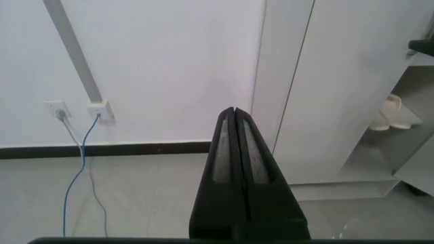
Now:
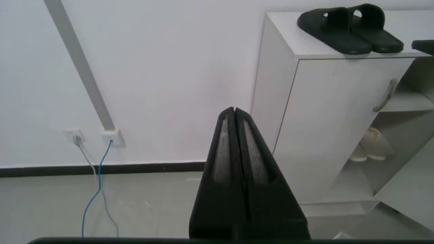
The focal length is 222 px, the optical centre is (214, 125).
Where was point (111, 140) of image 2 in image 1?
[98, 114]
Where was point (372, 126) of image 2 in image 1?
[393, 93]
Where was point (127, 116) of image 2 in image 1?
[116, 86]
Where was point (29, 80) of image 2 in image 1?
[0, 38]
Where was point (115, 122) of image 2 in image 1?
[102, 93]
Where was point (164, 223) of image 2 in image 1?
[158, 208]
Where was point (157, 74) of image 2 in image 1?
[148, 31]
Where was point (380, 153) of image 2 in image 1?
[404, 122]
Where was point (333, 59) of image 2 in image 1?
out of view
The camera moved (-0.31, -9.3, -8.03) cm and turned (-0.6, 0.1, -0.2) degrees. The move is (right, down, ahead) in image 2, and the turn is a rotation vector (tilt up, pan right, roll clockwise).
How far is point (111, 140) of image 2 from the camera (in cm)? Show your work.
Match in image 1: (98, 114)
Lens distortion: small
Corrected for the turn = (98, 114) rotated by (0.6, -0.1, 0.2) degrees = (97, 111)
Parallax in y = 111 - 140 = -29 px
Pixels from centre = 111 - 125 = -14 px
Depth = (focal length * move down - pixels from centre * move ahead) / parallax = (222 * (-9.3) - (-14) * (-8.03)) / (-29) = (-2064.6 - 112.42) / (-29) = -2177.02 / (-29) = 75.1 cm
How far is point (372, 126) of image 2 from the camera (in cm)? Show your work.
Match in image 1: (393, 93)
Lens distortion: too large to triangulate
Depth by eye ~ 72.1 cm
